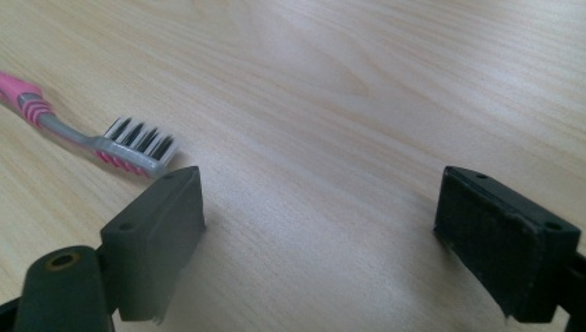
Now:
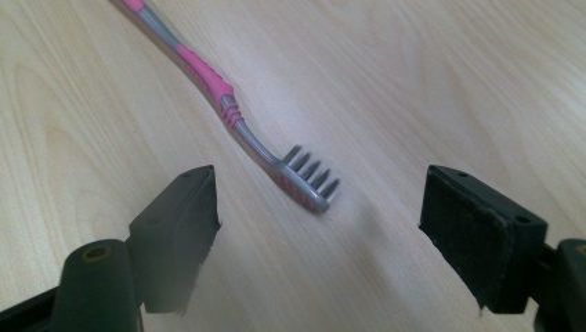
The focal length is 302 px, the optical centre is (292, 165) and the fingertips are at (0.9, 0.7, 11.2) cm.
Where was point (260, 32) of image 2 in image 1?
[73, 37]
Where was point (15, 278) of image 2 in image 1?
out of view
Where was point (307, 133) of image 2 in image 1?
[138, 110]
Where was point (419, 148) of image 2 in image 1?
[264, 88]
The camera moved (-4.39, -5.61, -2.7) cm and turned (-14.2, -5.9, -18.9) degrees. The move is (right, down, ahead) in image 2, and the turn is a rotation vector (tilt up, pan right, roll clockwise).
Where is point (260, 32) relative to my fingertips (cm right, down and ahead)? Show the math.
Match in image 1: (73, 37)
Lens distortion: small
With the camera's turn undone = (73, 37) rotated by (14.2, 5.9, 18.9) degrees = (154, -122)
Disparity in y = -122 - 32 = -154 px
Pixels from centre = -122 - 165 = -287 px
Depth = (focal length * move down - pixels from centre * move ahead) / disparity = (302 * (-5.61) - (-287) * (-2.7)) / (-154) = (-1694.22 - 774.9) / (-154) = -2469.12 / (-154) = 16.0 cm
Right of the camera = (x - centre x) * depth / focal length = (260 - 292) * 16.0 / 302 = -1.7 cm
Down from the camera = (y - centre y) * depth / focal length = (32 - 165) * 16.0 / 302 = -7.0 cm
Offset = (right, down, depth) - fingertips = (-1.7, -7.0, 16.0) - (0.9, 0.7, 11.2) = (-2.6, -7.7, 4.8) cm
Between the fingers? no
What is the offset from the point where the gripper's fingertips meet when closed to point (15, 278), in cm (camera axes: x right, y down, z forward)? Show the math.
Match in image 1: out of view, so can't triangulate
Depth by eye: about 12.9 cm
Right of the camera = (x - centre x) * depth / focal length = (15 - 292) * 12.9 / 302 = -11.8 cm
Down from the camera = (y - centre y) * depth / focal length = (278 - 165) * 12.9 / 302 = 4.8 cm
Offset = (right, down, depth) - fingertips = (-11.8, 4.8, 12.9) - (0.9, 0.7, 11.2) = (-12.7, 4.1, 1.7) cm
Between the fingers? no
